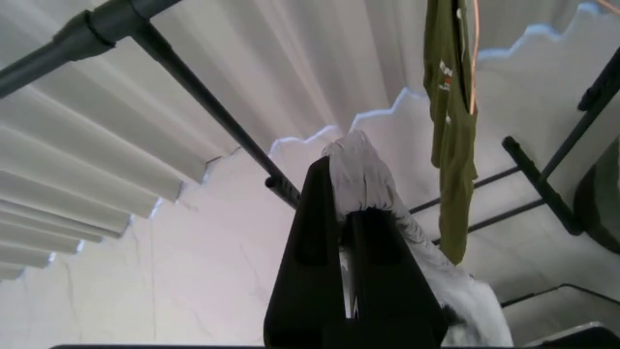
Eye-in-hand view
Quick one: the surface at x=504, y=106 or the surface at x=232, y=227, which is farther out from the camera?
Answer:
surface at x=232, y=227
is the surface at x=596, y=141 nearer to camera compared to the surface at x=188, y=213
Answer:
yes
Depth of the surface at x=170, y=200 from the viewer? Use metres. Just the number.
Answer:
1.64
If you measured straight from the surface at x=69, y=234 to the surface at x=188, y=213 with a ruler, what would you get? Use metres. Just the number.
Answer:
0.61
What depth does the camera see the surface at x=69, y=234 at? Use metres. Just the number.
Answer:
1.59
From where this photo was taken, how far away is the surface at x=516, y=59? Use metres. Just the number.
Answer:
1.37
